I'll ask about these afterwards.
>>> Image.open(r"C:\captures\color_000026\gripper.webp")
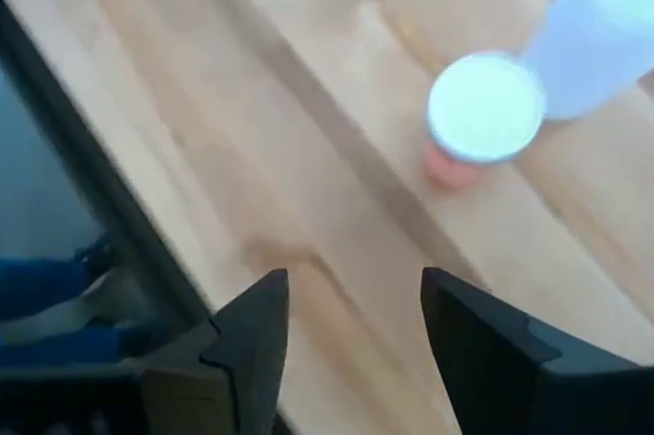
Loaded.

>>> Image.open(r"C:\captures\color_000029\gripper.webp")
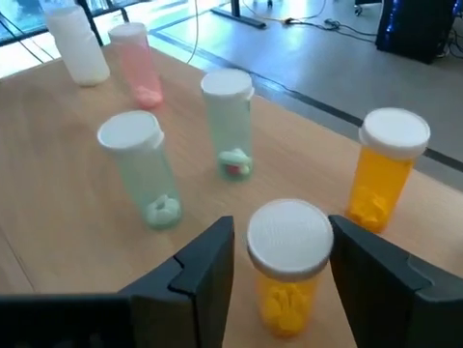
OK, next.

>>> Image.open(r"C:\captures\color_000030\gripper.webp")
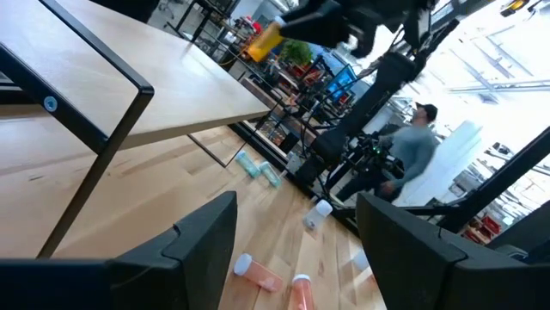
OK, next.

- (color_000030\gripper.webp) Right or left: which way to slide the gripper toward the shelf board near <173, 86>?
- left
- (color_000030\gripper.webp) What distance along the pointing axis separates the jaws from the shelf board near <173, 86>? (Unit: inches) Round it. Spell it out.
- seven inches
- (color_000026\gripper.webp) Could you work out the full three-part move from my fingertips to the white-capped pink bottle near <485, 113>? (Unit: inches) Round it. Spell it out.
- right: one inch / up: two inches / back: zero inches
